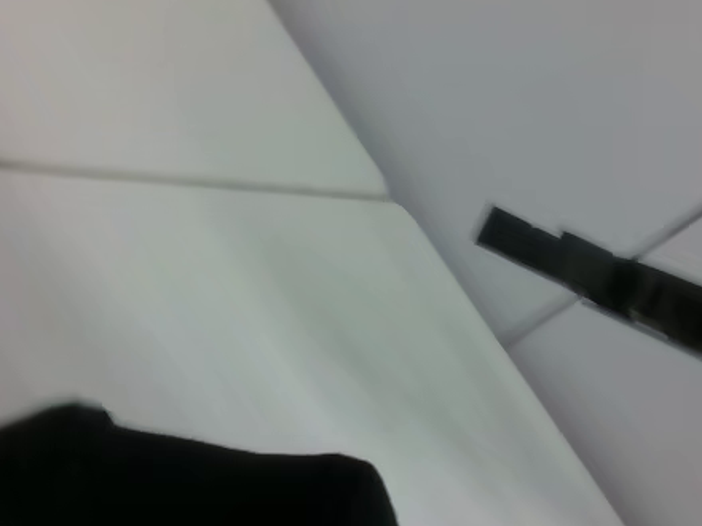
how far away is the point at (251, 113) from the camera in this shot
73.8cm.
Checking: how far is the point at (549, 437) from my camera right now?
80.9cm.
Depth of the point at (611, 169) from the viewer?
83.4cm.
I want to know how far the point at (358, 295) is from the camera.
68.5cm.
depth check: the point at (212, 182) vs the point at (420, 340), which is farther
The point at (420, 340).
Along the viewing direction, how far away is the point at (353, 375)?
60.3cm.
Measure how far the point at (611, 169) and the point at (212, 182) are from each other.
37.4cm.
